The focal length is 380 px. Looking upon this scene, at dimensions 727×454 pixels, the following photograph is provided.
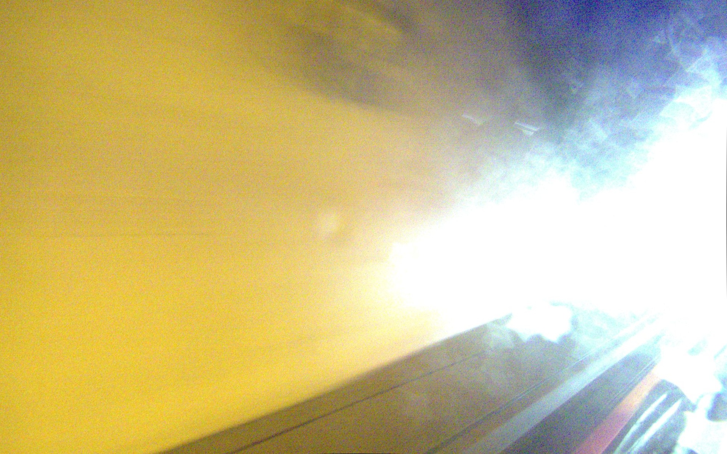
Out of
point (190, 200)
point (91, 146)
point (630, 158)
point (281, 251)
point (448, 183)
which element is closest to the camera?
point (91, 146)

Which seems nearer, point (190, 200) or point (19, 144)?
point (19, 144)

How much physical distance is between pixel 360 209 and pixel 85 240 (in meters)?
2.17

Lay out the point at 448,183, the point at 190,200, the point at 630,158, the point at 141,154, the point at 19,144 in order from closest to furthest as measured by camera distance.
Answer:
the point at 19,144 < the point at 141,154 < the point at 190,200 < the point at 448,183 < the point at 630,158

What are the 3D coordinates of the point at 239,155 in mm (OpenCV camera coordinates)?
(-871, -469, 2739)

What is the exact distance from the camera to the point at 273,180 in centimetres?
289

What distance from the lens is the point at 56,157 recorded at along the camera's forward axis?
80.7 inches

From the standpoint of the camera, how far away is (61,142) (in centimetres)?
206

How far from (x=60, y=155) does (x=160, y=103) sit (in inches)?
24.4

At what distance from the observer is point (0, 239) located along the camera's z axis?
187 cm

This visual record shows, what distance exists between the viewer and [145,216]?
229cm

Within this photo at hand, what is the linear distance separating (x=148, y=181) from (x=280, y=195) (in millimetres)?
919

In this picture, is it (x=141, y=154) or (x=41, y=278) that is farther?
(x=141, y=154)

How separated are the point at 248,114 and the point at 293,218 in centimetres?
82

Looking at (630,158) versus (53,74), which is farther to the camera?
(630,158)

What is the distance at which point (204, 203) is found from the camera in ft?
8.40

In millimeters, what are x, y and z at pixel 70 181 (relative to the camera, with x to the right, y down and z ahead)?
(-1600, -221, 2087)

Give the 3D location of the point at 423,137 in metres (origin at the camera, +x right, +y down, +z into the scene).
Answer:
(0.75, -0.95, 4.34)

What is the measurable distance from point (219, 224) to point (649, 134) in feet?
120

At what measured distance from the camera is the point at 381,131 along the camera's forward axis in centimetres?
380

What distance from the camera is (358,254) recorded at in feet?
11.5

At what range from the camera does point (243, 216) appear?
2726 mm

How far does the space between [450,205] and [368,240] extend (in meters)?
1.67
